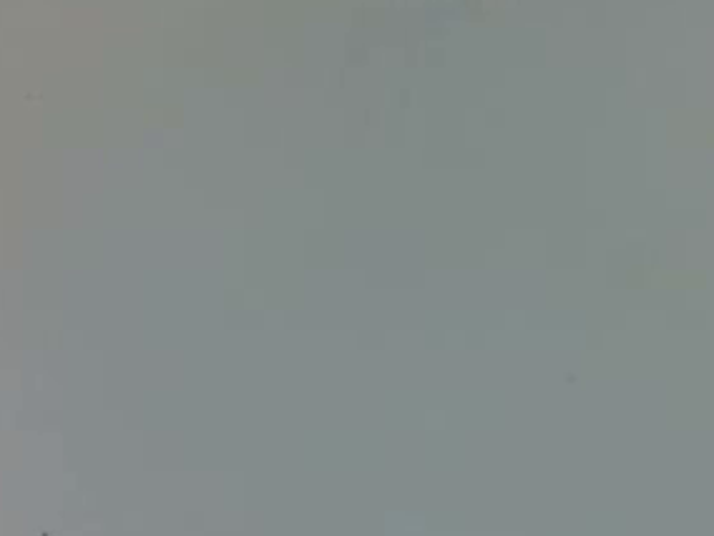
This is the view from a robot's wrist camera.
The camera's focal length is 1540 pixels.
The surface at column 549, row 381 and the surface at column 624, row 44: which of them is farther from the lens?
surface at column 624, row 44
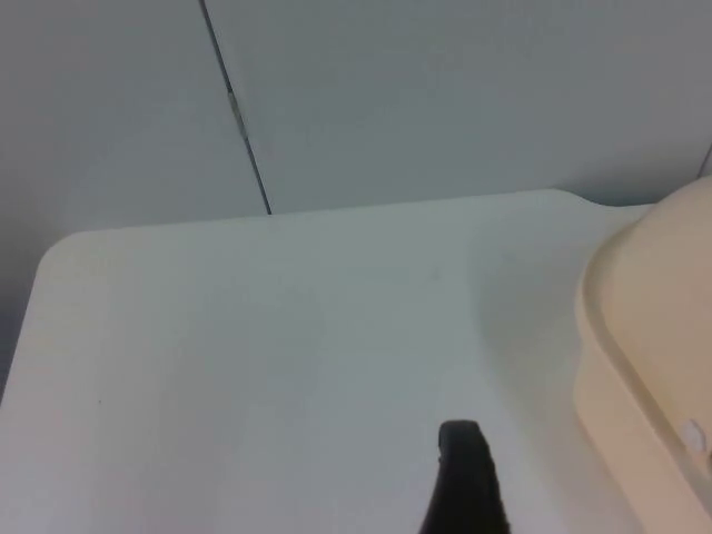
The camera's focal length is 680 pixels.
The surface at column 562, row 443 and the surface at column 85, row 315: which of them is farther from the lens?
surface at column 85, row 315
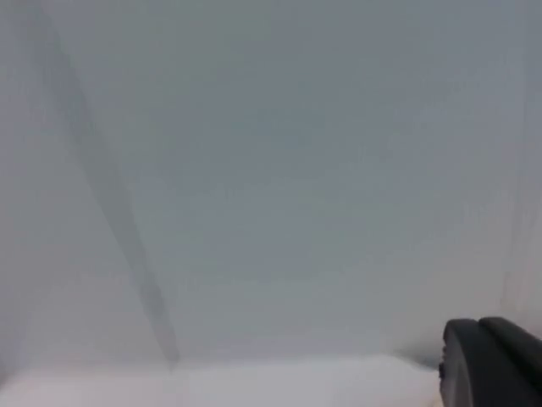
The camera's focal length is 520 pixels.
The surface at column 133, row 288 and the surface at column 331, row 92: which of them is farther from the lens?
surface at column 133, row 288
